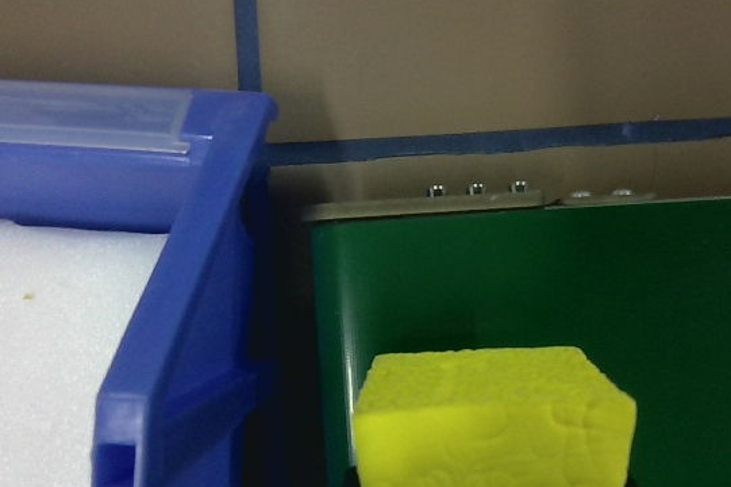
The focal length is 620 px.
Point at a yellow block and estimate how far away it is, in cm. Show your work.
Pixel: (493, 451)
Edges: (358, 473), (626, 473)
Apparent size = 626 - 358 = 268 px
Real size ~ 5.6 cm
Distance from the camera = focal length * real size / apparent size = 620 * 5.6 / 268 = 13.0 cm
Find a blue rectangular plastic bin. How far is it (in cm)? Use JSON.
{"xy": [95, 158], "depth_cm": 20.6}
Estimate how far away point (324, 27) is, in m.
0.273
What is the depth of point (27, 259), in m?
0.237
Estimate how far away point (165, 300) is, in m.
0.155
